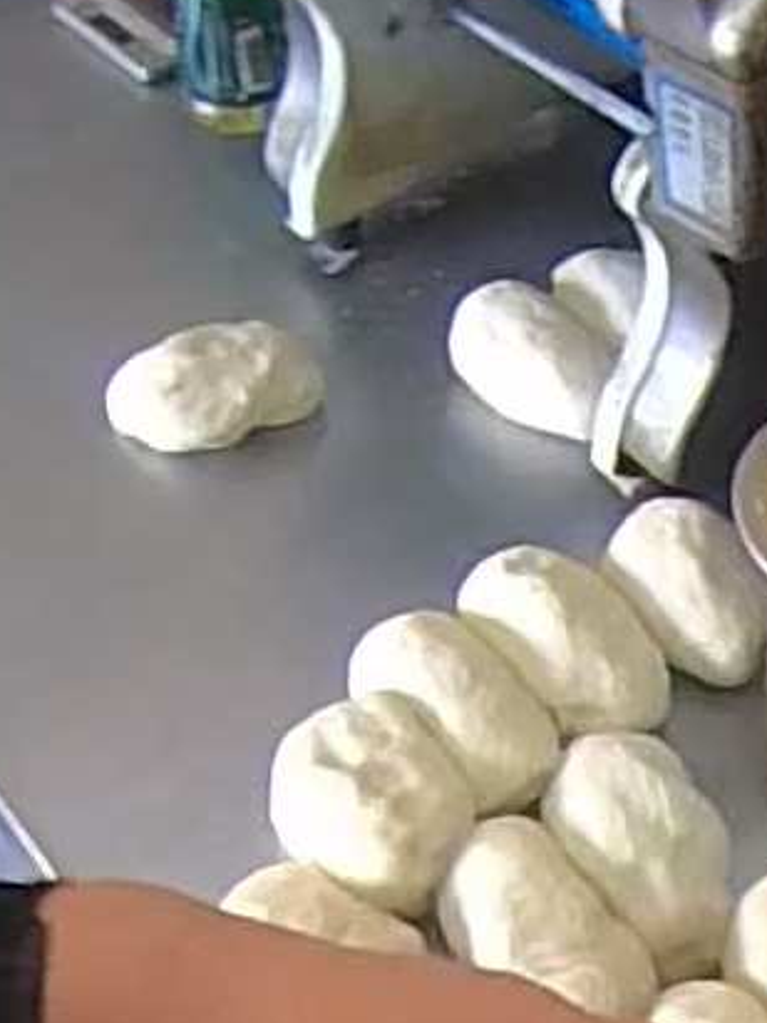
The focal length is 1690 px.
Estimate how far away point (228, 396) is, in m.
0.75
